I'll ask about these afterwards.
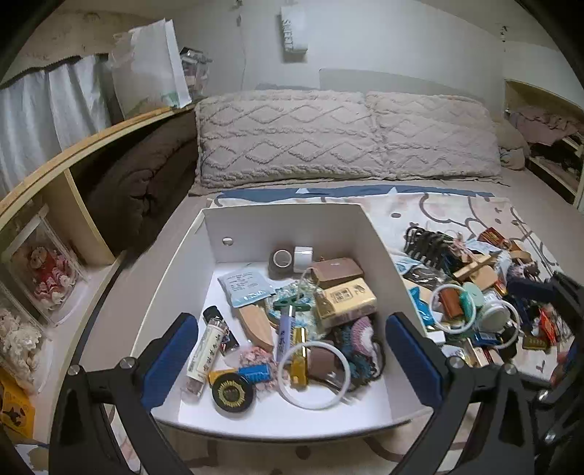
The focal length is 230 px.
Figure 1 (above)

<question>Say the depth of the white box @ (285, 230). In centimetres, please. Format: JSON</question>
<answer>{"estimate_cm": 36.9}</answer>
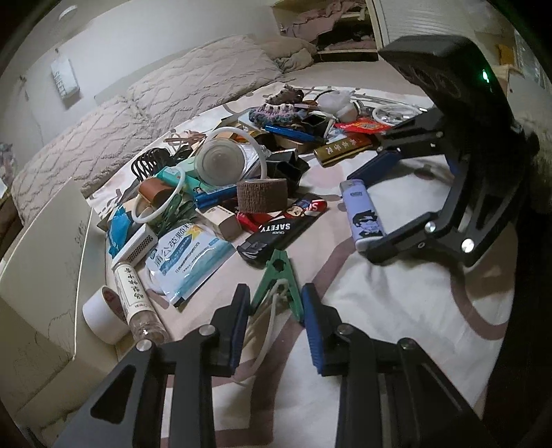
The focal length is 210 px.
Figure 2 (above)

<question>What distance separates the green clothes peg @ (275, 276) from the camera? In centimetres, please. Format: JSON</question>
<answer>{"estimate_cm": 12.7}</answer>
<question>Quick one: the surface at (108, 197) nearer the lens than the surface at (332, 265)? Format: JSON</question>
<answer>{"estimate": false}</answer>
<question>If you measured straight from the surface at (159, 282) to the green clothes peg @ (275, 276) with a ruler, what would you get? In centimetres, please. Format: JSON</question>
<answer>{"estimate_cm": 10.3}</answer>
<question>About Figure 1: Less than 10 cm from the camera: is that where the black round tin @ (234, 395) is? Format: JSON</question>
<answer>{"estimate": false}</answer>
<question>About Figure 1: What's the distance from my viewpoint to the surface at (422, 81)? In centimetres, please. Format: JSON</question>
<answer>{"estimate_cm": 84.8}</answer>
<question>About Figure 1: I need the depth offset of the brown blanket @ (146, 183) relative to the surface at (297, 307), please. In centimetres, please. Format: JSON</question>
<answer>{"estimate_cm": 11.8}</answer>
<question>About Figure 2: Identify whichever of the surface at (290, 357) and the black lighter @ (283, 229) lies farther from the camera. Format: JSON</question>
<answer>{"estimate": "black lighter @ (283, 229)"}</answer>
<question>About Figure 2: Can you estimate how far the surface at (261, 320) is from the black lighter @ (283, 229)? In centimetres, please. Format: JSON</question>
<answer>{"estimate_cm": 6.7}</answer>
